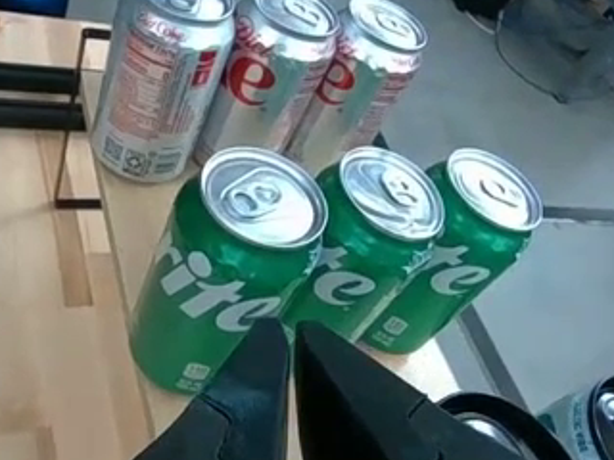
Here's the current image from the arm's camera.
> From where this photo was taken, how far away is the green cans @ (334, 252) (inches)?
10.9 in
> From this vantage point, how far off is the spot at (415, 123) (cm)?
245.8 cm
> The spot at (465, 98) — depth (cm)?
273.6 cm
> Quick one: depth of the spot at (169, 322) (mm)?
271 mm
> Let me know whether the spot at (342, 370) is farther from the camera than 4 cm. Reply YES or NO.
YES
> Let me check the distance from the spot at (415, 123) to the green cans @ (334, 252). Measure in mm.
2255 mm
